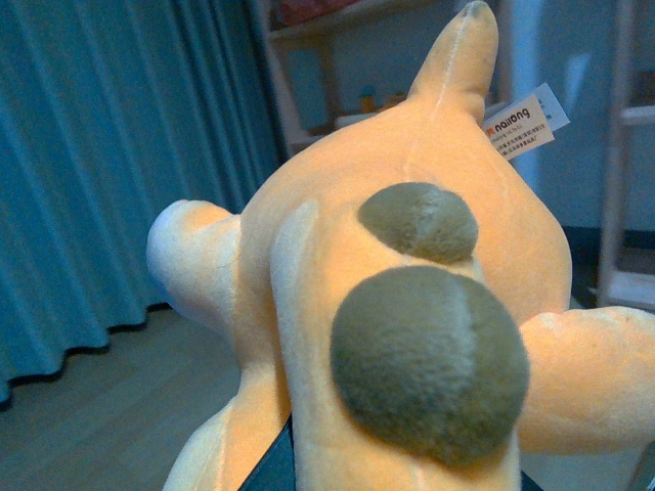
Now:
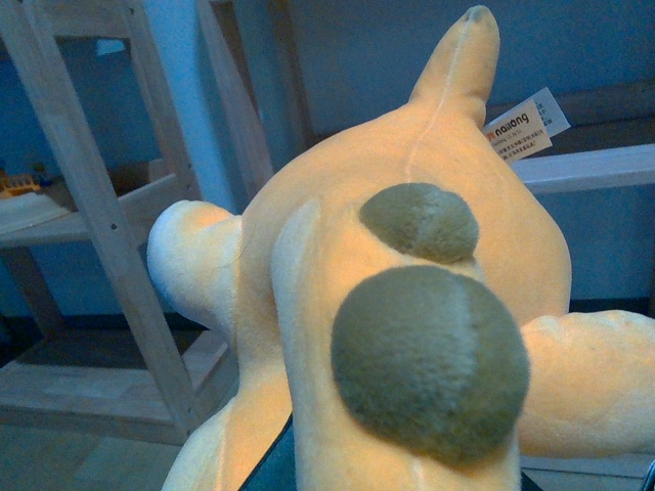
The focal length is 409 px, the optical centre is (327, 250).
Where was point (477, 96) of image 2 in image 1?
[476, 92]
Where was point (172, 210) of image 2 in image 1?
[171, 209]
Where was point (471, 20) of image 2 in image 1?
[469, 16]
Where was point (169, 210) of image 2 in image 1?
[168, 209]
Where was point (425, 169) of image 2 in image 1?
[424, 168]
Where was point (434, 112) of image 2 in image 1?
[433, 110]
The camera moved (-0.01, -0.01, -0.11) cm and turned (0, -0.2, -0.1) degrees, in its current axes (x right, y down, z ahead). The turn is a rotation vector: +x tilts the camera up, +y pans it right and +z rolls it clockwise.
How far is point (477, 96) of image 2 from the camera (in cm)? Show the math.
Same point in image 1: (476, 92)
Lens distortion: small
Without the rotation = (476, 92) rotated by (0, 0.2, 0.1) degrees = (478, 92)
Shift in y = 92 - 96 = -4 px, too small to triangulate
Estimated depth ≈ 16.5 cm
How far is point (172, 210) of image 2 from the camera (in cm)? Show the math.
Same point in image 1: (171, 209)
Lens distortion: small
Without the rotation = (171, 209) rotated by (0, 0.2, 0.1) degrees = (173, 209)
Shift in x = 173 - 172 = 1 px, too small to triangulate
Estimated depth ≈ 17.0 cm
